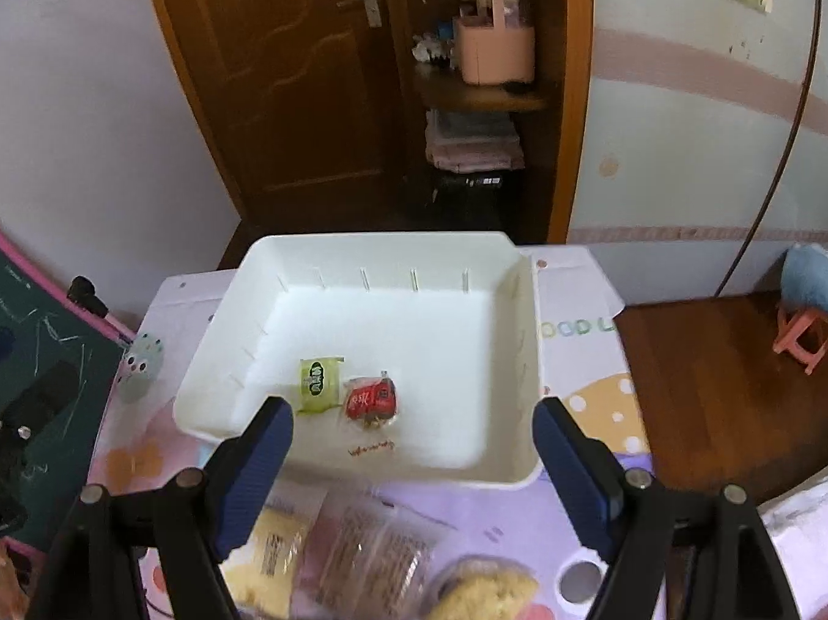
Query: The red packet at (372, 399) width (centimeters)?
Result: 5.3 cm.
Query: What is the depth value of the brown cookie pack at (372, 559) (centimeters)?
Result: 23.1 cm.
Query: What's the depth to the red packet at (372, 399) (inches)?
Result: 13.1 in.
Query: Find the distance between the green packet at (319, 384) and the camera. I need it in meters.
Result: 0.368 m.
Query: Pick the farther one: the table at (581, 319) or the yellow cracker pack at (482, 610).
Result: The table.
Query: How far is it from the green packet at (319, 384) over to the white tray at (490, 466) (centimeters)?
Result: 18.6 cm.
